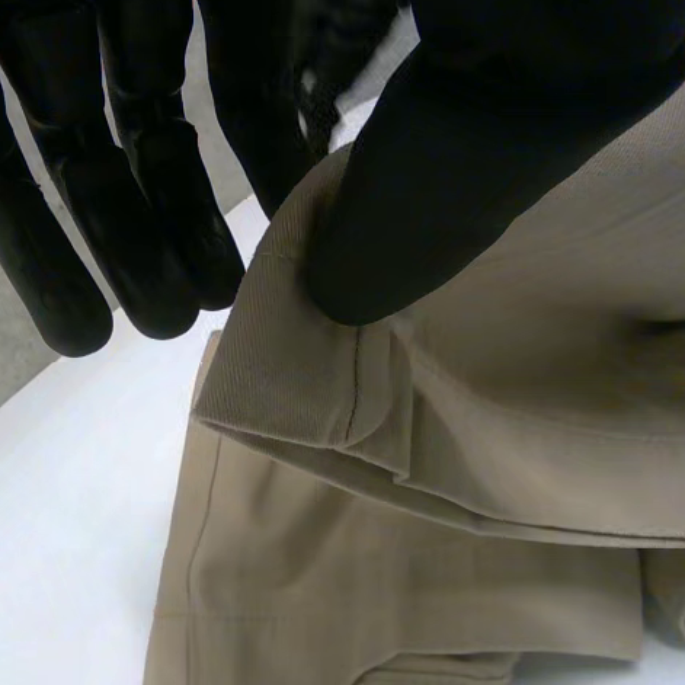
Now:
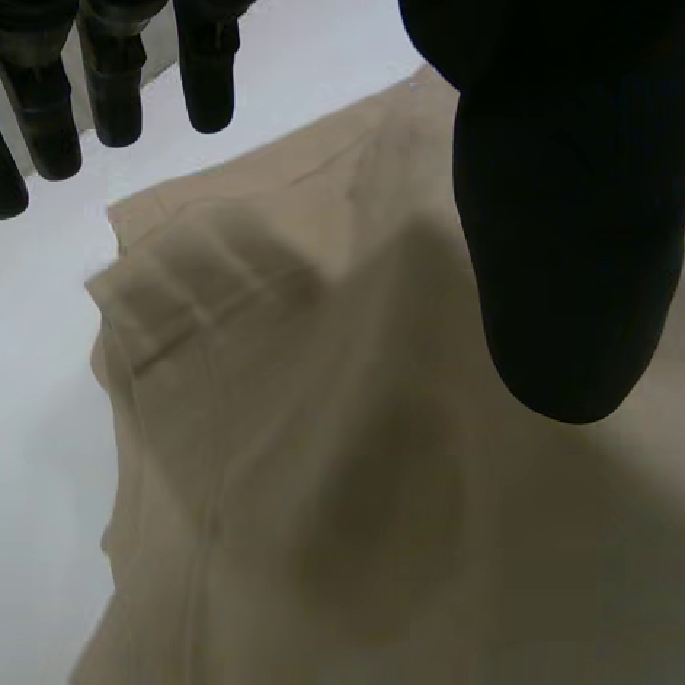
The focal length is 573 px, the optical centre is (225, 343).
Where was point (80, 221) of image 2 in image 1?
[61, 413]
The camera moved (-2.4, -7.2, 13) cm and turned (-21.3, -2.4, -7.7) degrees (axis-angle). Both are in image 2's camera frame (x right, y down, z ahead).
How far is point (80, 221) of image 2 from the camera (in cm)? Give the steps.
In image 1: (61, 413)
Lens distortion: small
Corrected for the turn = (61, 413) rotated by (21.3, 2.4, 7.7) degrees = (89, 176)
Parallax in y = 176 - 221 = -45 px
Pixels from centre = 176 - 343 = -167 px
Depth = (focal length * move down - pixels from centre * move ahead) / parallax = (573 * (-7.2) - (-167) * 13) / (-45) = (-4125.6 - (-2171)) / (-45) = -1954.6 / (-45) = 43.4 cm
